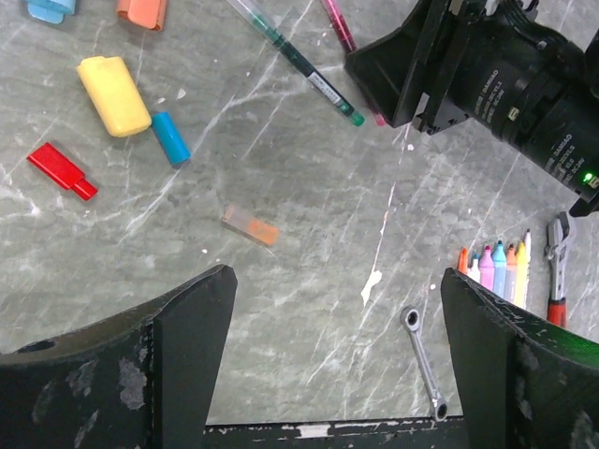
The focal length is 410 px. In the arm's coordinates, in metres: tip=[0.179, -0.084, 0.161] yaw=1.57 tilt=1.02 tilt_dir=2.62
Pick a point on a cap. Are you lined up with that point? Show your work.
Cap: pixel (164, 126)
Spot straight below the gripper: (200, 242)
Error right in the picture ≈ -0.024 m
Error up in the picture ≈ 0.071 m
Picture right, in the arm's axes = (cos(yaw), sin(yaw)) = (cos(1.57), sin(1.57)) = (0.001, 1.000)
Picture up, in the arm's axes = (-sin(yaw), cos(yaw)) = (-1.000, 0.001)
Move = error right × picture right + error up × picture up = -0.024 × (0.001, 1.000) + 0.071 × (-1.000, 0.001) = (-0.071, -0.024) m
Target = tip + move = (0.179, -0.084) + (-0.071, -0.024) = (0.108, -0.108) m
Distance to move = √((-0.071)² + (-0.024)²) = 0.075 m
Lined up (within 0.02 m)? 0.075 ≥ 0.02, so no
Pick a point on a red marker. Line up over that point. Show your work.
Red marker: pixel (45, 158)
Spot straight below the gripper: (200, 242)
Error right in the picture ≈ -0.082 m
Error up in the picture ≈ 0.048 m
Picture right, in the arm's axes = (cos(yaw), sin(yaw)) = (cos(1.57), sin(1.57)) = (0.001, 1.000)
Picture up, in the arm's axes = (-sin(yaw), cos(yaw)) = (-1.000, 0.001)
Move = error right × picture right + error up × picture up = -0.082 × (0.001, 1.000) + 0.048 × (-1.000, 0.001) = (-0.048, -0.082) m
Target = tip + move = (0.179, -0.084) + (-0.048, -0.082) = (0.131, -0.166) m
Distance to move = √((-0.048)² + (-0.082)²) = 0.095 m
Lined up already (within 0.02 m)? 0.095 ≥ 0.02, so no
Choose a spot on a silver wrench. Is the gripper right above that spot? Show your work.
Silver wrench: pixel (409, 317)
Spot straight below the gripper: (200, 242)
Error right in the picture ≈ 0.200 m
Error up in the picture ≈ -0.084 m
Picture right, in the arm's axes = (cos(yaw), sin(yaw)) = (cos(1.57), sin(1.57)) = (0.001, 1.000)
Picture up, in the arm's axes = (-sin(yaw), cos(yaw)) = (-1.000, 0.001)
Move = error right × picture right + error up × picture up = 0.200 × (0.001, 1.000) + (-0.084) × (-1.000, 0.001) = (0.084, 0.200) m
Target = tip + move = (0.179, -0.084) + (0.084, 0.200) = (0.263, 0.116) m
Distance to move = √(0.084² + 0.200²) = 0.217 m
Lined up (within 0.02 m)? 0.217 ≥ 0.02, so no
